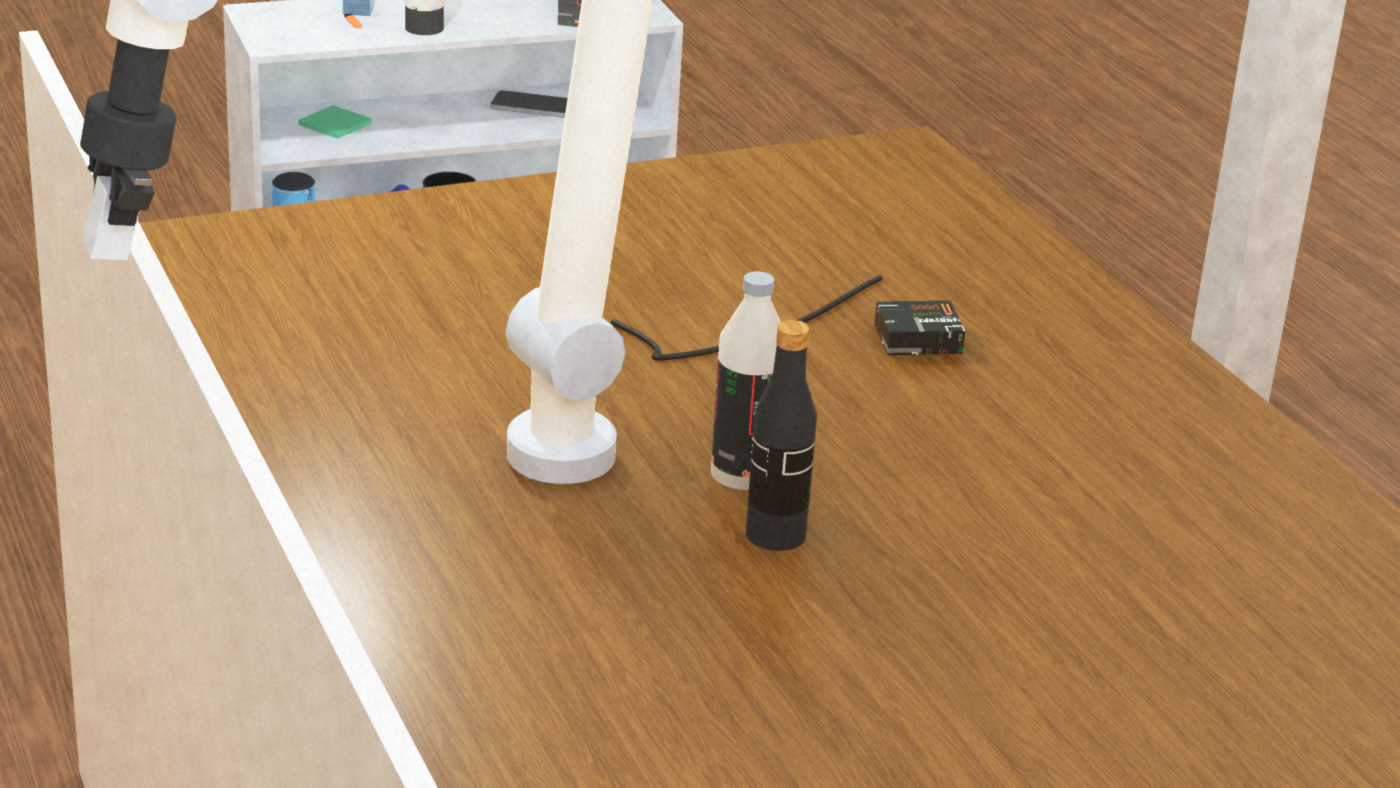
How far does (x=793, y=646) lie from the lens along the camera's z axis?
7.486 ft

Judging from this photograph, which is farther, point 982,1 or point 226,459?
point 982,1

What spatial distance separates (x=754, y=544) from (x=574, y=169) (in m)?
0.41

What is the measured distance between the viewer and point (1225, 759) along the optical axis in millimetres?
2169

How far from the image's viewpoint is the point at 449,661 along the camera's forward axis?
2231 millimetres

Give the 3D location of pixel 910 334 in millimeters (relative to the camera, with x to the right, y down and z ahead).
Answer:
(236, -67, 2781)

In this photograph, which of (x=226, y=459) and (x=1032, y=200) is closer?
(x=226, y=459)

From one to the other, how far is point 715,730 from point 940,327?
0.77 metres

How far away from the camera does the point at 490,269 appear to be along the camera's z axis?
2.92 metres

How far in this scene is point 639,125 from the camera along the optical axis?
399.9cm

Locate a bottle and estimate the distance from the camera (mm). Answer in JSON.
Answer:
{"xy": [743, 379], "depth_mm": 2458}

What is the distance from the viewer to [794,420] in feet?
7.73

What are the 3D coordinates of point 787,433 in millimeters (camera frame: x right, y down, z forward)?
(83, 38, 2358)

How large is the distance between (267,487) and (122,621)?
840mm

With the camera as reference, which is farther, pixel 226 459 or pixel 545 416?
pixel 545 416

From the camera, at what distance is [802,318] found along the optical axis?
284.3 centimetres

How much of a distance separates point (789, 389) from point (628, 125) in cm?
29.6

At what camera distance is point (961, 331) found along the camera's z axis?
2.79 meters
